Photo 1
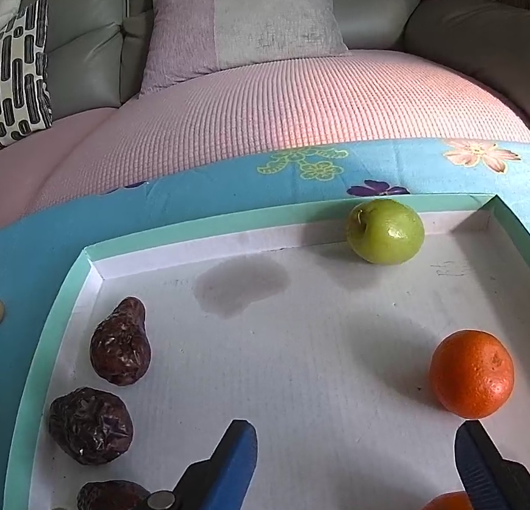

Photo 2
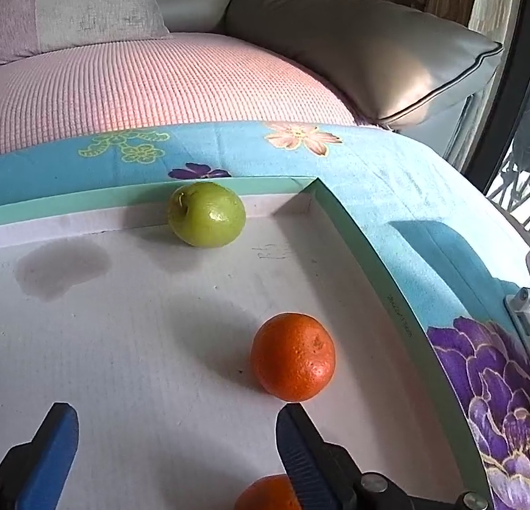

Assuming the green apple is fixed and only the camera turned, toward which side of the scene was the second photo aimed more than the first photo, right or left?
Right.

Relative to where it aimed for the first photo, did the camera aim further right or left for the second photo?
Right.

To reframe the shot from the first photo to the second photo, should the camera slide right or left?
Right.

